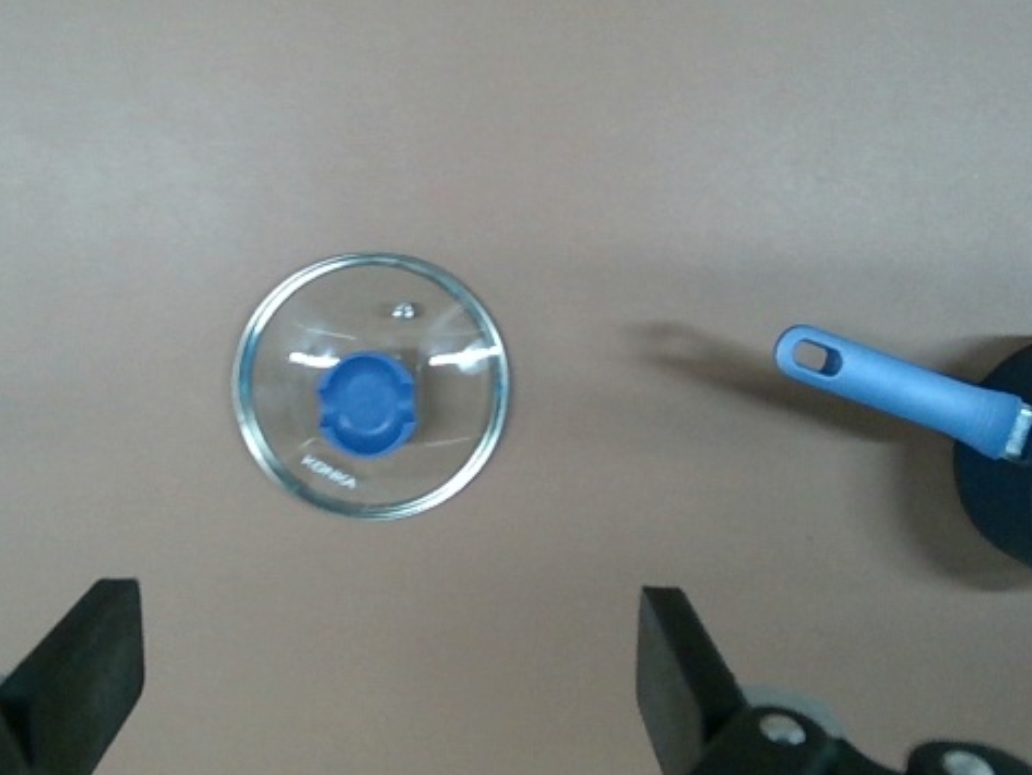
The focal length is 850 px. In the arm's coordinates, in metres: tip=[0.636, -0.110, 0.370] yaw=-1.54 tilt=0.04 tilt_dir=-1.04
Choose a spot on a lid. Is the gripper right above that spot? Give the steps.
Lid: at (371, 386)
Where the gripper would land: (407, 386)
Gap right in the image ≈ -0.021 m
Gap up in the image ≈ 0.001 m
Image right, in the arm's axes = (cos(yaw), sin(yaw)) = (cos(-1.54), sin(-1.54)) = (0.031, -1.000)
Image up, in the arm's axes = (-sin(yaw), cos(yaw)) = (1.000, 0.031)
Move = gap right × image right + gap up × image up = -0.021 × (0.031, -1.000) + 0.001 × (1.000, 0.031) = (0.000, 0.021) m
Target = tip + move = (0.636, -0.110) + (0.000, 0.021) = (0.636, -0.089) m
Length of the move = √(0.000² + 0.021²) = 0.021 m
Lined up (within 0.02 m)? 0.021 ≥ 0.02, so no
